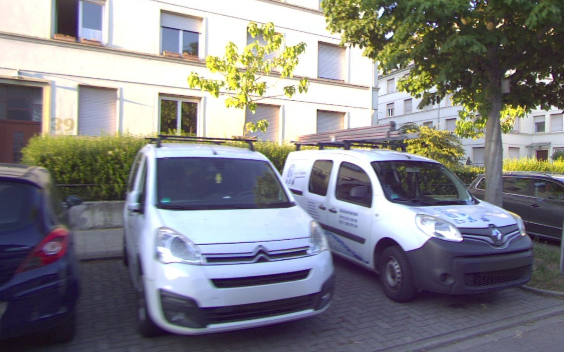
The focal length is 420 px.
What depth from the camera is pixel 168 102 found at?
20.1 meters

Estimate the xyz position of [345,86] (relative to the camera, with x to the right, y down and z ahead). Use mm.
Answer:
(3054, -4100, 19619)

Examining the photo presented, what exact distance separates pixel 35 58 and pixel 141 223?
43.8ft

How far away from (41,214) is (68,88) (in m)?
12.9

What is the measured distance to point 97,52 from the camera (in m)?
15.3

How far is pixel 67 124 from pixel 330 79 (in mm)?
10694

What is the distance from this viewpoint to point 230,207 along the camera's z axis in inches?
168

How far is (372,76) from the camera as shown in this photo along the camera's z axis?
20295 millimetres

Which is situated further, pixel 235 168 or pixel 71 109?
pixel 71 109

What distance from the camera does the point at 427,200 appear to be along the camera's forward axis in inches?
199

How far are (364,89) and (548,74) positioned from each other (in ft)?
41.6

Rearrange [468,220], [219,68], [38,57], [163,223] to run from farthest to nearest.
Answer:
1. [38,57]
2. [219,68]
3. [468,220]
4. [163,223]

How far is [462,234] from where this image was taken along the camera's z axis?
4366mm

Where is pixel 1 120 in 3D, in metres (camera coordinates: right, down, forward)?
(-9.01, -1.76, 14.62)

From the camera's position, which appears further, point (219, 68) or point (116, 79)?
point (116, 79)

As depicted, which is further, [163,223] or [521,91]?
[521,91]

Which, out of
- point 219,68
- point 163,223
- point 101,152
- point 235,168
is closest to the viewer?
point 163,223

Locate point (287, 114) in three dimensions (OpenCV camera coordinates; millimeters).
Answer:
(278, -2601, 18413)

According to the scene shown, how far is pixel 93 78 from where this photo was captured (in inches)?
604

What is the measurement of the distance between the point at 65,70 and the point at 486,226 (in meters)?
14.7

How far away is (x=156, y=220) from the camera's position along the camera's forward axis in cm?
381

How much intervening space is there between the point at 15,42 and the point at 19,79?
3.74 feet

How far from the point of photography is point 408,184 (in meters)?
6.77
